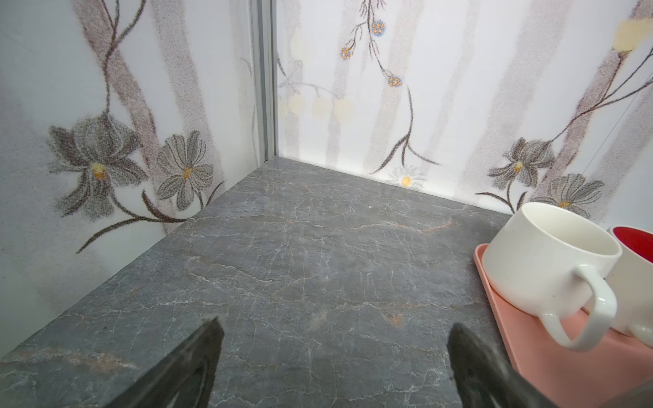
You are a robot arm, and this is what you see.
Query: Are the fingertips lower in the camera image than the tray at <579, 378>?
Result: No.
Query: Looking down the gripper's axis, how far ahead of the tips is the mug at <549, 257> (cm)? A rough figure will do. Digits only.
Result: 10
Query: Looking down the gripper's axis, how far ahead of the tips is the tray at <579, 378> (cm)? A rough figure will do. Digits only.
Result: 5
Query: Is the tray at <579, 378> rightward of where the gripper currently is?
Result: Yes.
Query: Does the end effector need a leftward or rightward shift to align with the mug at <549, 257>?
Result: right
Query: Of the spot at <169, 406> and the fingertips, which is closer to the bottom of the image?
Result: The spot at <169, 406>.
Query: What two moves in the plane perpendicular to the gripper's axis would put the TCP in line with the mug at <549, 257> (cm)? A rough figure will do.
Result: right: 20; down: 5
